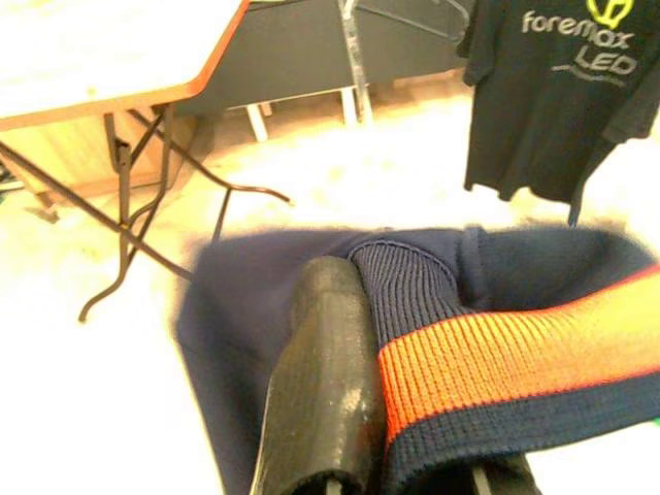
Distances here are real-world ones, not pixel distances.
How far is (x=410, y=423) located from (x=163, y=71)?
583mm

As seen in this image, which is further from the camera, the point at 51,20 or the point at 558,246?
the point at 51,20

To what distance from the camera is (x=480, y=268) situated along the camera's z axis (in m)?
0.09

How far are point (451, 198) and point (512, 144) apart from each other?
322 mm

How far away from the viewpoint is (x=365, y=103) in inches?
31.36

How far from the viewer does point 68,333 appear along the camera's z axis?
1.15m

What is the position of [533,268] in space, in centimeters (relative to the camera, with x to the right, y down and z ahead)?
(4.1, 0.5, 8.6)

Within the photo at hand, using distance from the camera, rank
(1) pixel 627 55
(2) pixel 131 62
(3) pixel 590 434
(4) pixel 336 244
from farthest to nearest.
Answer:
(1) pixel 627 55 > (2) pixel 131 62 > (4) pixel 336 244 > (3) pixel 590 434

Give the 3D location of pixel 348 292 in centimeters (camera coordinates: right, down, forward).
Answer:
(0.2, 0.8, 7.3)

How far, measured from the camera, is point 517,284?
8.7 cm

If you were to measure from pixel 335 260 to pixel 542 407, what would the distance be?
4.7cm

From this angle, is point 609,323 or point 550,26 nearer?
point 609,323

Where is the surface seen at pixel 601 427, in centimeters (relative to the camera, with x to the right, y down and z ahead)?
(3.5, 2.4, 5.5)

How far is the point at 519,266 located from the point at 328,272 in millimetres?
40

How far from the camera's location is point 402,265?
0.08m

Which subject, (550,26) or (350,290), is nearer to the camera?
(350,290)

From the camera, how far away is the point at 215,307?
11.3 cm

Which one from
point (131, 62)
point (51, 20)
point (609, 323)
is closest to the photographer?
point (609, 323)

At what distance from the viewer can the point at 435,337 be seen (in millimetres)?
61

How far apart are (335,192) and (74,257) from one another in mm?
906

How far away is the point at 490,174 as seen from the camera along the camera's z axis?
1084mm

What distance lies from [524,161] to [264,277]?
1.00 m

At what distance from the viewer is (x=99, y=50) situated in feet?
1.99
